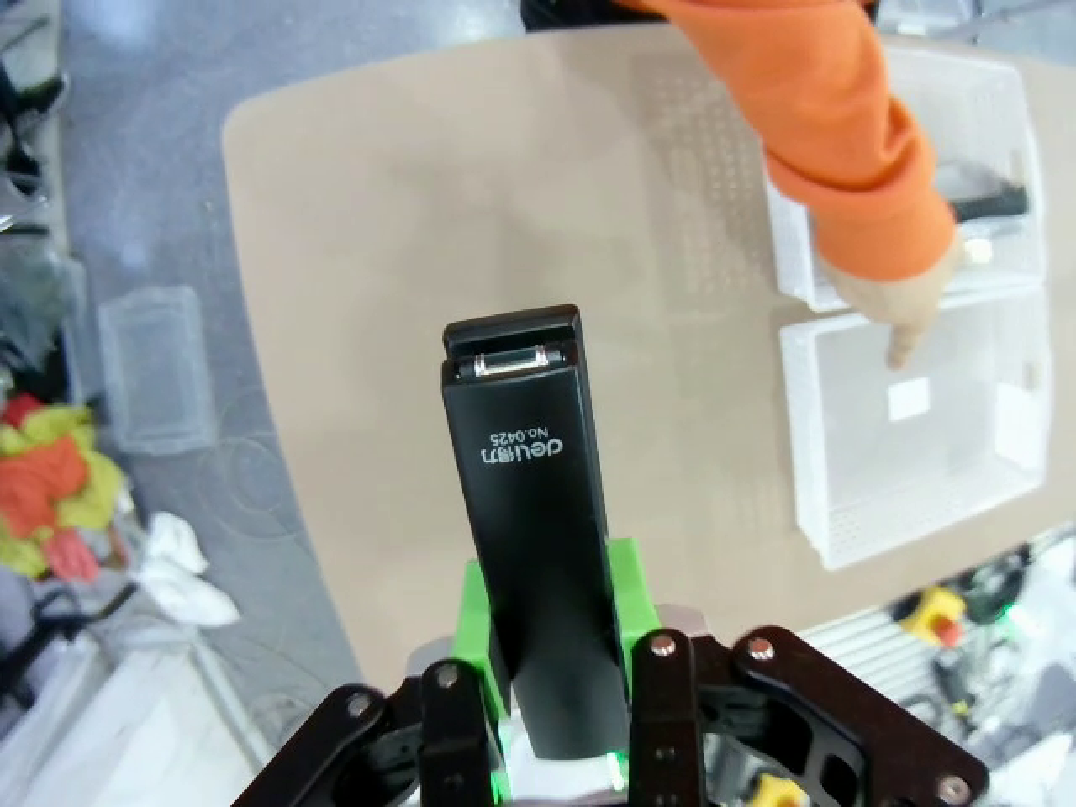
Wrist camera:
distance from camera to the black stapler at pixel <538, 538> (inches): 4.7
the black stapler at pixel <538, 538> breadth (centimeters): 2.6
